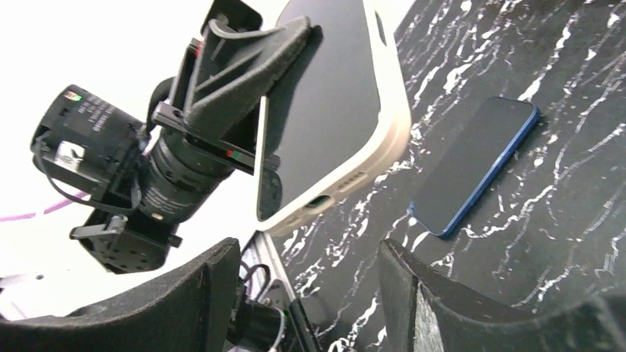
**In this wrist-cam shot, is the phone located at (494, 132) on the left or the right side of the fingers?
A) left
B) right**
B

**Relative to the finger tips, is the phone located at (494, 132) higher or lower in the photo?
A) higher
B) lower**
A

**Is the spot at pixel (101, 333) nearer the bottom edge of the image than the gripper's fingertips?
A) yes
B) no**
A

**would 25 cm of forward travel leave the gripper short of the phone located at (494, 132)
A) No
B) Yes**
A

